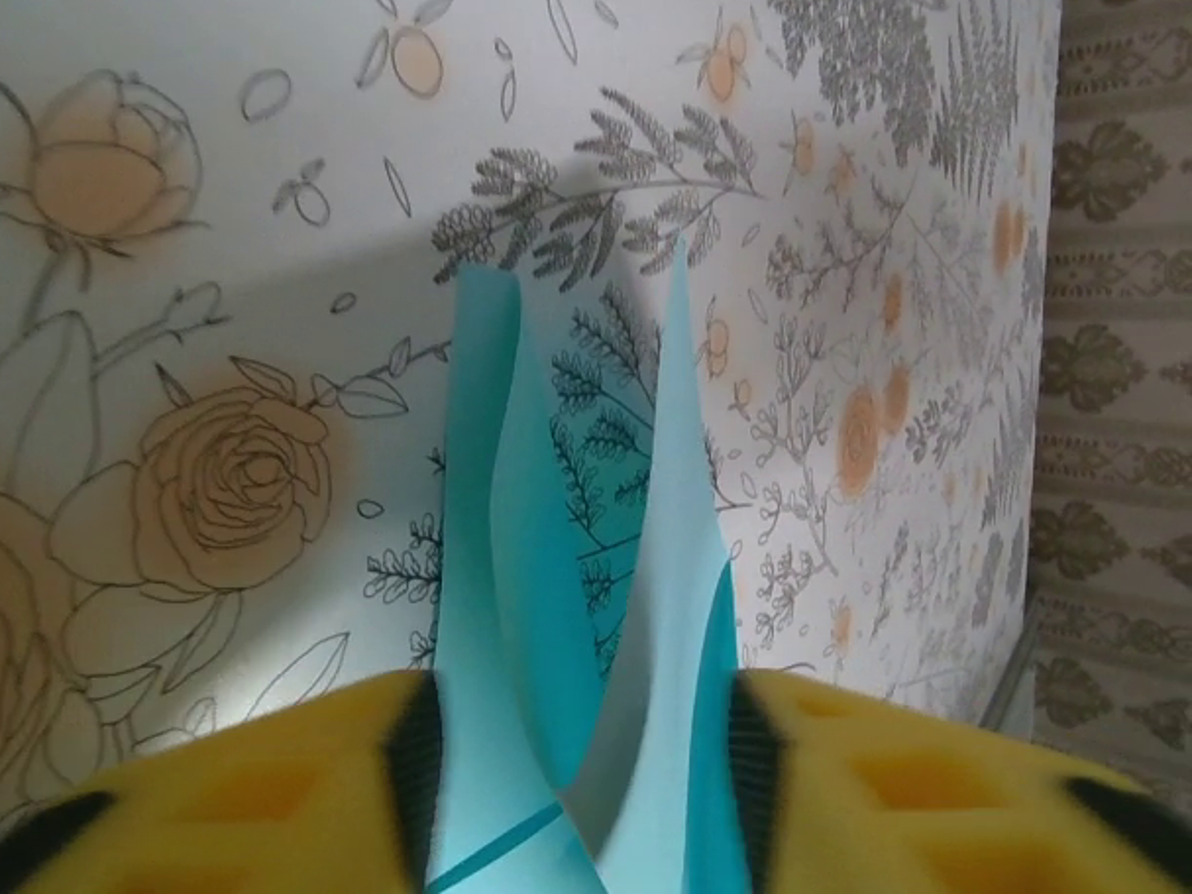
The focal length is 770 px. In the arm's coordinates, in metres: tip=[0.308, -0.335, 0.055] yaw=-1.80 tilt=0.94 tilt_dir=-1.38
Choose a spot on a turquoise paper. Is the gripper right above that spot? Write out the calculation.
Turquoise paper: at (531, 727)
Where the gripper would land: (391, 632)
Offset right in the image ≈ 0.029 m
Offset up in the image ≈ -0.026 m
Image right, in the arm's axes = (cos(yaw), sin(yaw)) = (cos(-1.80), sin(-1.80)) = (-0.227, -0.974)
Image up, in the arm's axes = (-sin(yaw), cos(yaw)) = (0.974, -0.227)
Move = offset right × image right + offset up × image up = 0.029 × (-0.227, -0.974) + (-0.026) × (0.974, -0.227) = (-0.032, -0.022) m
Target = tip + move = (0.308, -0.335) + (-0.032, -0.022) = (0.276, -0.357) m
Length of the move = √((-0.032)² + (-0.022)²) = 0.039 m
Lined up (within 0.02 m)? 0.039 ≥ 0.02, so no
